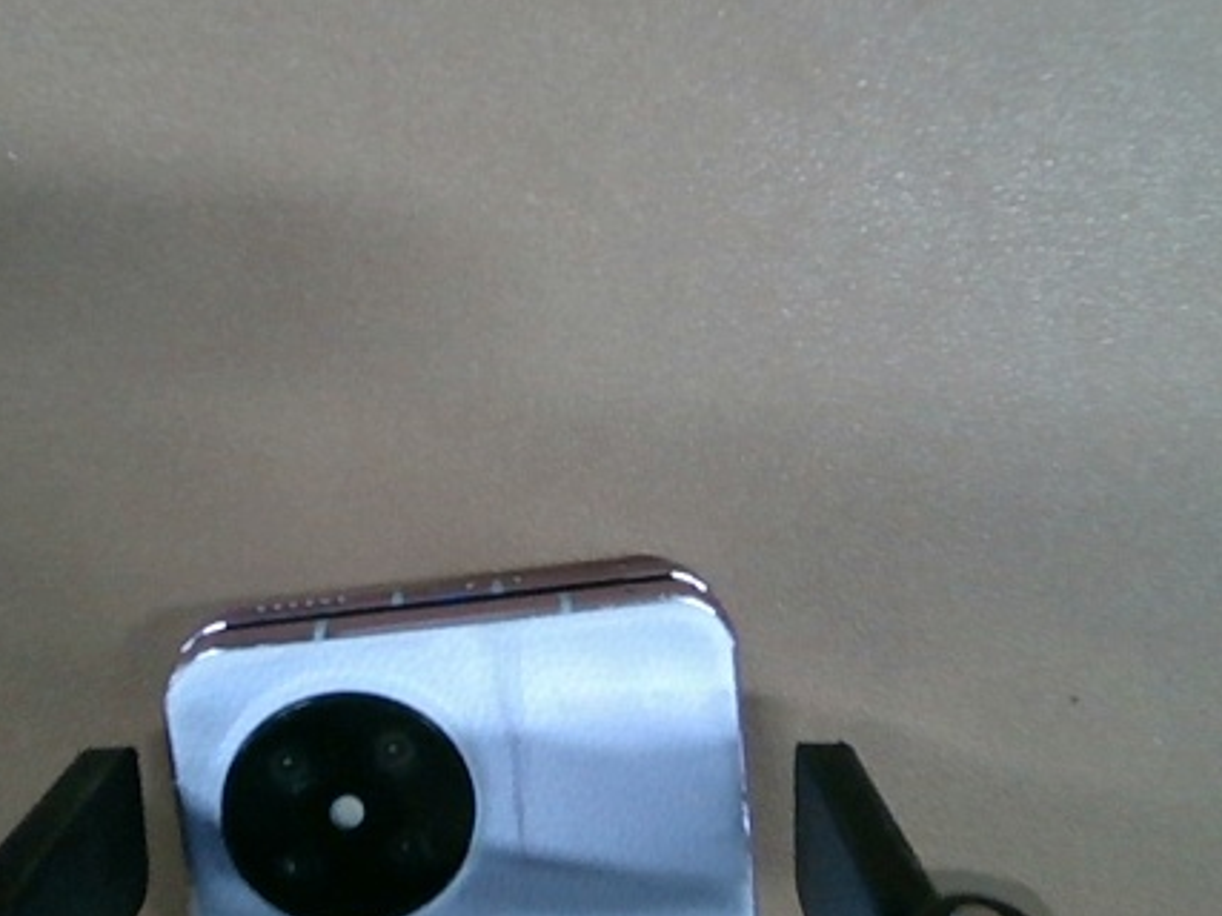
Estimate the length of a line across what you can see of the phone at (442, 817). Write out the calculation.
Real size ≈ 7.3 cm
Endpoints: (184, 837), (746, 795)
Size in pixels = √((746 − 184)² + (837 − 795)²) = 564 px
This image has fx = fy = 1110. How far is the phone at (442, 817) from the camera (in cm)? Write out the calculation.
Depth = focal length × real size / size in pixels = 1110 × 7.3 / 564 = 14.4 cm
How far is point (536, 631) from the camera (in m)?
0.141
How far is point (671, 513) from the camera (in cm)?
15.5
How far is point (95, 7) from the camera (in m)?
0.143
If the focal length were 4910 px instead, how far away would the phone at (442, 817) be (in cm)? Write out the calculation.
Depth = focal length × real size / size in pixels = 4910 × 7.3 / 564 = 63.6 cm
